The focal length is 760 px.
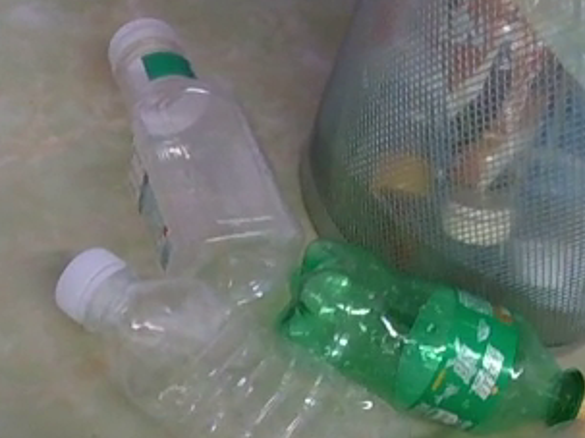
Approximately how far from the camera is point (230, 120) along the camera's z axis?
37.3cm

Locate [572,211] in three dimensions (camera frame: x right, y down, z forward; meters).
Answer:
(0.121, -0.003, 0.324)

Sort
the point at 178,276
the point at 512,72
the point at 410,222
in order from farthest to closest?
the point at 410,222 > the point at 178,276 > the point at 512,72

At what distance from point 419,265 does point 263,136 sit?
5.59 inches

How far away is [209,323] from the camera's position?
0.307m

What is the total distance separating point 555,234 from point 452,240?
0.150ft

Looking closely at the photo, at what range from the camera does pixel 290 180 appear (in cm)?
44.2

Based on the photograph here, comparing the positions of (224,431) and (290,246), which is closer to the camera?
(224,431)

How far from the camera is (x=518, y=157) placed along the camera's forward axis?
12.40 inches

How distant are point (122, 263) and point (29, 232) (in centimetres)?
5.7

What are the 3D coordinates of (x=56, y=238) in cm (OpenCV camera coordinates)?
(-11.0, 1.0, 36.1)

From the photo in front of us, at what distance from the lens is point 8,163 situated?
0.383m

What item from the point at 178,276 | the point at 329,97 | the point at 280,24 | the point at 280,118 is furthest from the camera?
the point at 280,24

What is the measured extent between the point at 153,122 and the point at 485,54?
0.160m

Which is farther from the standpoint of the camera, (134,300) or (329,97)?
(329,97)

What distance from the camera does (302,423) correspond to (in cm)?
31.4

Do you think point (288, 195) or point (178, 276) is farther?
point (288, 195)

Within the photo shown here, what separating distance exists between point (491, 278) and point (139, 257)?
16.9 centimetres

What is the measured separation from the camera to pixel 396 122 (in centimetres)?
35.1

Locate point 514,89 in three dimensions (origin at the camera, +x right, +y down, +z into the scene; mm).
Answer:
(86, -50, 298)

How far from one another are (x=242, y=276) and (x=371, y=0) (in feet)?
0.469

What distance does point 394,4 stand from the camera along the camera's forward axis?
0.344m

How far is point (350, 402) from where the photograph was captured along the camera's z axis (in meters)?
0.316
